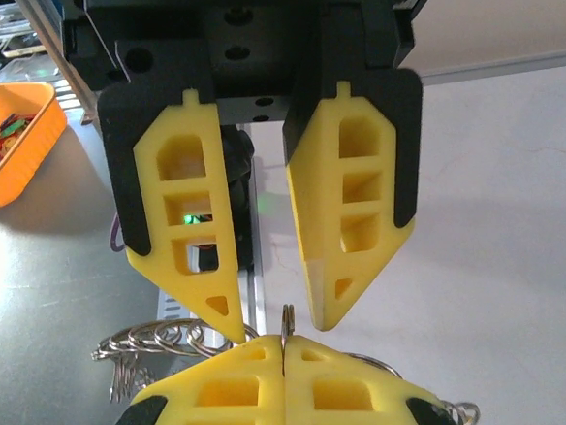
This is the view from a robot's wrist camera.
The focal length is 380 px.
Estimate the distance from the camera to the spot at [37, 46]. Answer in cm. 85.3 cm
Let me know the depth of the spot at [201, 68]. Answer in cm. 8.7 cm
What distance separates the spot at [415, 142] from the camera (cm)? 9.7 cm
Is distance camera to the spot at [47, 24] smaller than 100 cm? yep
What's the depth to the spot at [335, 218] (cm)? 9.7 cm
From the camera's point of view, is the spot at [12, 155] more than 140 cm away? nope
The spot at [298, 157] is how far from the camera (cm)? 12.3 cm
